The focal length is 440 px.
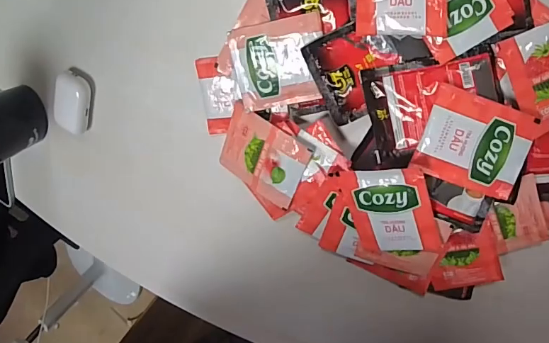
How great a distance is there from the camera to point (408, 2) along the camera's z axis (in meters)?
0.27

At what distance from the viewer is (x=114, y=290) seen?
5.280 ft

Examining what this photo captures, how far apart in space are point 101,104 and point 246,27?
186mm

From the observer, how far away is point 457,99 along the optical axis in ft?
0.90

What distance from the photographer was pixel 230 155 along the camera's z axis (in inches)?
14.65

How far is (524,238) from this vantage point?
312 mm

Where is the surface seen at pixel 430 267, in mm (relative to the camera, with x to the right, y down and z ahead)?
(124, 83, 341)

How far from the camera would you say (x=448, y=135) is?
0.28 m

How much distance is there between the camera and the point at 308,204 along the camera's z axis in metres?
0.36

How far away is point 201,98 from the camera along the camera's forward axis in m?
0.37

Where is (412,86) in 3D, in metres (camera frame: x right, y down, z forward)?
(0.096, -0.059, 0.290)

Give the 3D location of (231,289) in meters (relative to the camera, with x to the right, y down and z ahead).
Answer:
(-0.050, 0.123, 0.449)

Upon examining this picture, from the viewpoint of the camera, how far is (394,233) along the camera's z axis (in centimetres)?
31.7
